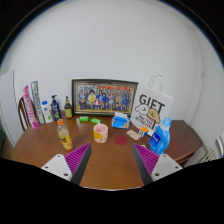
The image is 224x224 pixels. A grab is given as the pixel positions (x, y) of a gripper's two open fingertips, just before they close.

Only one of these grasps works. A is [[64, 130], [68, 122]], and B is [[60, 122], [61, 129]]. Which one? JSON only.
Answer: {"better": "B", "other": "misses"}

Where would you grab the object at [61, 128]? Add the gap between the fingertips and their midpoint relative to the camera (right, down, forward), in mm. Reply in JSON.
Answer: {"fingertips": [[54, 126], [67, 124]], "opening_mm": 74, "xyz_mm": [-271, 74, 399]}

